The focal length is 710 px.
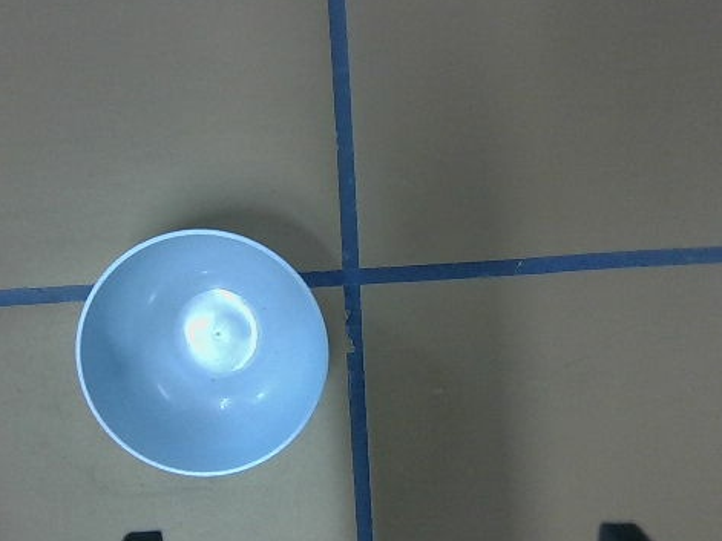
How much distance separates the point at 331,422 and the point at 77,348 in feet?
0.522

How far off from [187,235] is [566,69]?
0.236 m

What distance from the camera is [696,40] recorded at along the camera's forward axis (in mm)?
422

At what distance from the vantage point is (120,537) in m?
0.443

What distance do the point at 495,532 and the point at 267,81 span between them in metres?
0.311

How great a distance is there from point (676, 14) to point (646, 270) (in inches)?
5.81

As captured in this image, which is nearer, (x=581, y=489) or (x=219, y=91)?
(x=219, y=91)

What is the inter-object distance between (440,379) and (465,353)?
22mm

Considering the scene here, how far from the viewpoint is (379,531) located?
1.473 ft

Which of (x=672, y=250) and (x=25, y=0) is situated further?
(x=672, y=250)

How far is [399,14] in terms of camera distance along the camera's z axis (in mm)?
413

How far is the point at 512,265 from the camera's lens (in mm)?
432

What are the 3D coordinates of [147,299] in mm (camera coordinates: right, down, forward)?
(-125, 17, 410)

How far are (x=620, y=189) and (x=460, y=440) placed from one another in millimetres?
179

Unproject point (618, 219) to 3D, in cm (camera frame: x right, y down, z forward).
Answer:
(15.2, -3.0, 43.2)

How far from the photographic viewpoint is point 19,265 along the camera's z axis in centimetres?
42.0

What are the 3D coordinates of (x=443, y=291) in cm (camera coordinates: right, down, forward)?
(5.0, 1.3, 43.3)

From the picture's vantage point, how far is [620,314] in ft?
1.437

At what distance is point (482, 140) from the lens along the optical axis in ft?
1.388

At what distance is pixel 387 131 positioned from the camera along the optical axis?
0.420 metres

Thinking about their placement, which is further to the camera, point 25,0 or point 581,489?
point 581,489
